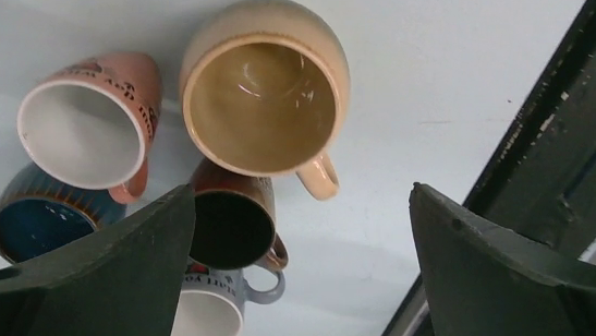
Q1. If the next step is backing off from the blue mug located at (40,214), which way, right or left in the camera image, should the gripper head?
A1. right

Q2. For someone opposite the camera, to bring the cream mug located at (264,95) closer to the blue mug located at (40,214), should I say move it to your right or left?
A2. right

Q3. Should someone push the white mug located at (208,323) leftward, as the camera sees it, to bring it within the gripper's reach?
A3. no

